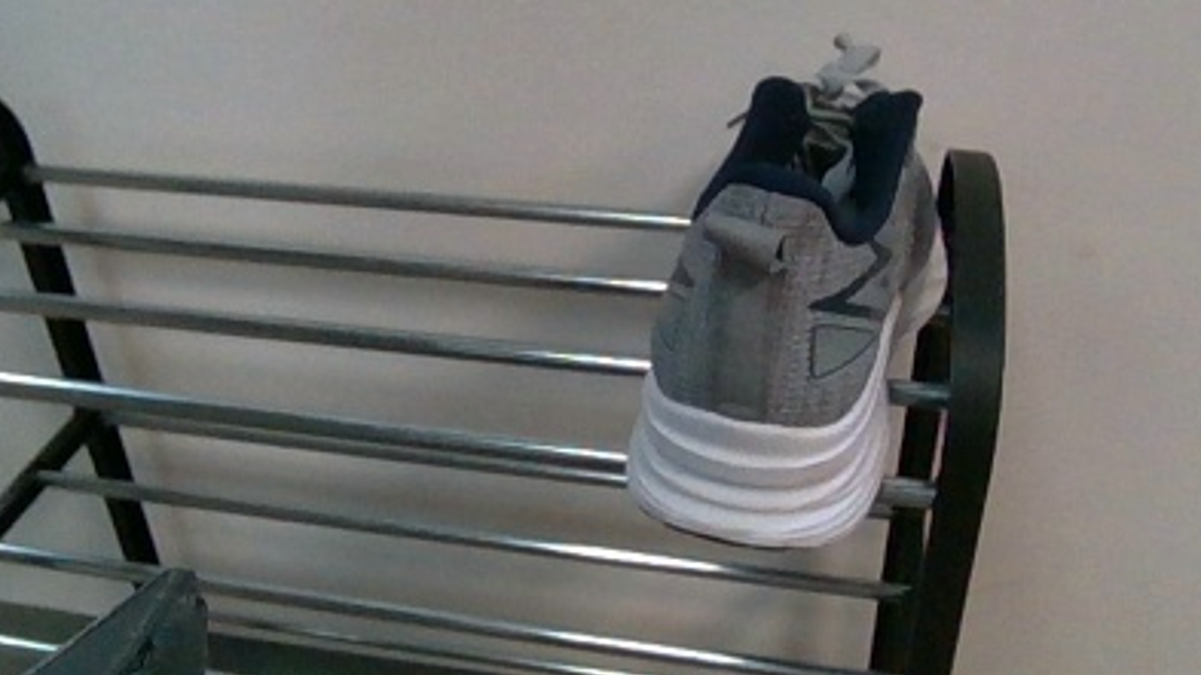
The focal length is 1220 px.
1. From this vantage point, how far off is the grey sneaker? Answer in a sentence.
It's 0.335 metres away.
2. How long is the grey sneaker in reality? Answer in a sentence.
It's about 0.153 metres long.
